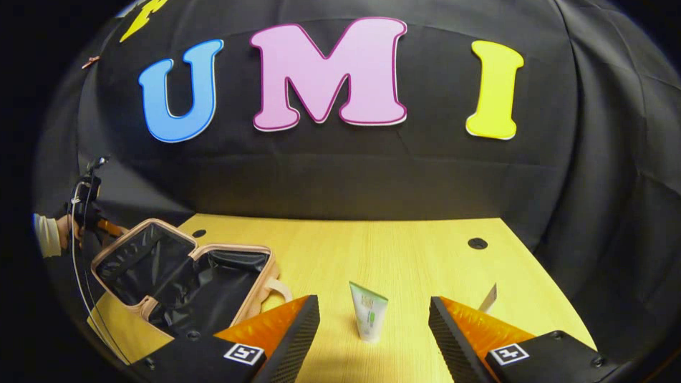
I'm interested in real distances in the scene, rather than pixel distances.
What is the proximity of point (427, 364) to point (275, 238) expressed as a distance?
52.5 centimetres

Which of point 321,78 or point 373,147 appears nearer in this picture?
point 321,78

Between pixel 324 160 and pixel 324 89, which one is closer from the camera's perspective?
pixel 324 89

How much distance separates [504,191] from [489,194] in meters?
0.05

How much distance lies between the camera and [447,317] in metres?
0.10

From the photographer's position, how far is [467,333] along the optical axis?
0.255 feet

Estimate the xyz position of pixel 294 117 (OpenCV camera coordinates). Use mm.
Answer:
(-109, -193, 500)

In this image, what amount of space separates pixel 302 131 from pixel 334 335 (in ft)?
1.59

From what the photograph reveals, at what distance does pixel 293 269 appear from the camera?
1.640 ft

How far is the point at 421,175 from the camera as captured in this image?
0.56 metres

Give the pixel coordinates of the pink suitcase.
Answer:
(124, 240)

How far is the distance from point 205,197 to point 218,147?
234mm

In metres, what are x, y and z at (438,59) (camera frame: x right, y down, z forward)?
(0.208, -0.344, 0.405)

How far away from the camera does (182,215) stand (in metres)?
0.74

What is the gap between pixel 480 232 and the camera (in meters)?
0.56

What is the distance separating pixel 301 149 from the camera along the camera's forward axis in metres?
0.55

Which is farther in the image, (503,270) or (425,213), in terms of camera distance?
(425,213)

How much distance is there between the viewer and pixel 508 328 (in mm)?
72

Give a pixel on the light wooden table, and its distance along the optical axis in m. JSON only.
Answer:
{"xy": [375, 244], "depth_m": 0.571}
